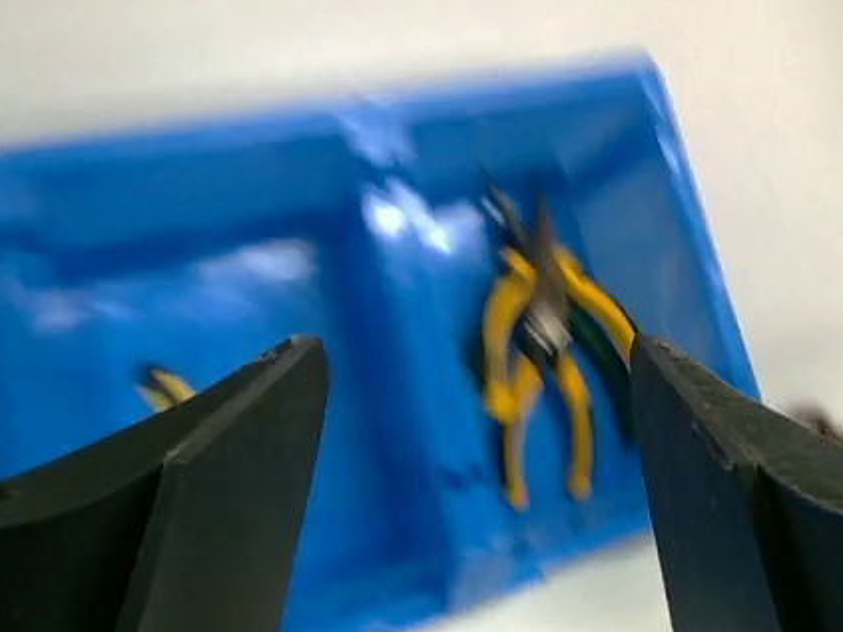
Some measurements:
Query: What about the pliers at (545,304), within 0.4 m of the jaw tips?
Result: Yep.
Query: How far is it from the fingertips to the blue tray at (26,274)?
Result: approx 292 mm
